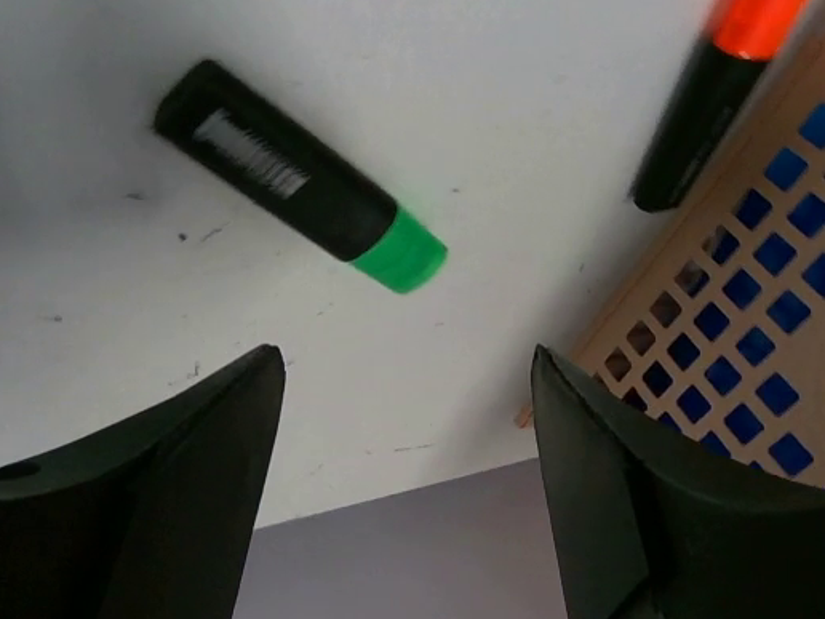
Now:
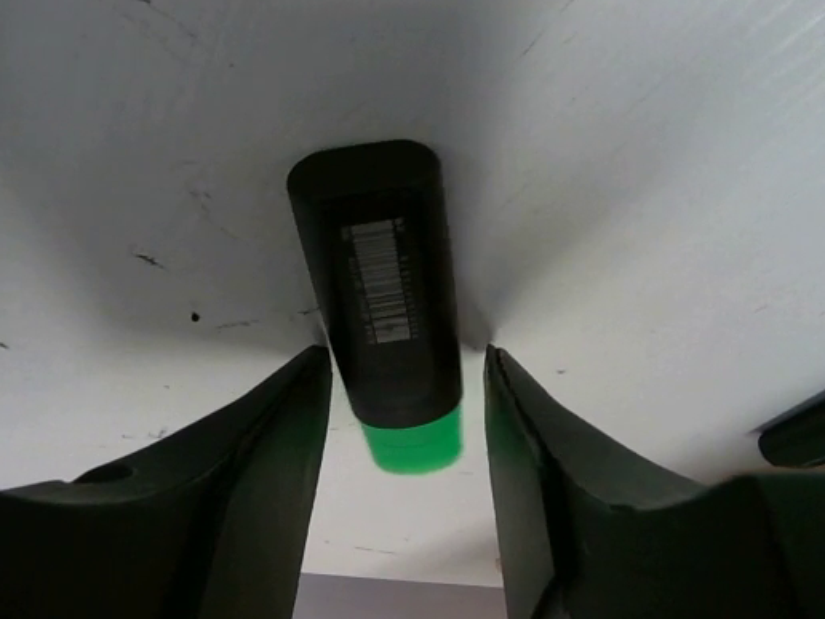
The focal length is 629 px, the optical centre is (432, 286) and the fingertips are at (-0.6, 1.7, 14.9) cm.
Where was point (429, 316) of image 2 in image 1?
[311, 155]
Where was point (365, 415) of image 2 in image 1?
[338, 252]
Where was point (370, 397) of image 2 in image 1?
[329, 236]
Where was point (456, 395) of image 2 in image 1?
[390, 199]
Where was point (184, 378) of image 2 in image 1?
[195, 302]
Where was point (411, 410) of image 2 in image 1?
[366, 228]
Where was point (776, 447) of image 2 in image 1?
[646, 197]
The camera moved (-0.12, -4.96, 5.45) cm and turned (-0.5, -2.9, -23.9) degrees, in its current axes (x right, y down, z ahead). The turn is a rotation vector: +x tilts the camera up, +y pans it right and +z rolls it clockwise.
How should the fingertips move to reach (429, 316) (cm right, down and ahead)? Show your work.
Match in image 1: (311, 155)
Lens distortion: small
With the camera's turn undone = (311, 155) rotated by (0.5, 2.9, 23.9) degrees = (407, 119)
Parallax in y = 119 - 316 = -197 px
Pixels from centre = 119 - 286 = -167 px
Depth = (focal length · move down - pixels from centre · move ahead) / parallax = (629 · (-4.96) - (-167) · 5.45) / (-197) = (-3119.84 - (-910.15)) / (-197) = -2209.69 / (-197) = 11.2 cm
Right of the camera = (x - centre x) · depth / focal length = (429 - 432) · 11.2 / 629 = -0.1 cm
Down from the camera = (y - centre y) · depth / focal length = (316 - 286) · 11.2 / 629 = 0.5 cm
From the fingertips = (right, down, depth) - fingertips = (-0.1, 0.5, 11.2) - (-0.6, 1.7, 14.9) = (0.5, -1.2, -3.7) cm
Would closing now pinch that exact spot? no
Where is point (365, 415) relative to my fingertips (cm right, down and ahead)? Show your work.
Match in image 1: (338, 252)
Lens distortion: small
With the camera's turn undone = (338, 252) rotated by (0.5, 2.9, 23.9) degrees = (392, 218)
Parallax in y = 218 - 415 = -197 px
Pixels from centre = 218 - 286 = -68 px
Depth = (focal length · move down - pixels from centre · move ahead) / parallax = (629 · (-4.96) - (-68) · 5.45) / (-197) = (-3119.84 - (-370.6)) / (-197) = -2749.24 / (-197) = 14.0 cm
Right of the camera = (x - centre x) · depth / focal length = (365 - 432) · 14.0 / 629 = -1.5 cm
Down from the camera = (y - centre y) · depth / focal length = (415 - 286) · 14.0 / 629 = 2.9 cm
From the fingertips = (right, down, depth) - fingertips = (-1.5, 2.9, 14.0) - (-0.6, 1.7, 14.9) = (-0.9, 1.2, -0.9) cm
Would closing now pinch that exact spot? yes
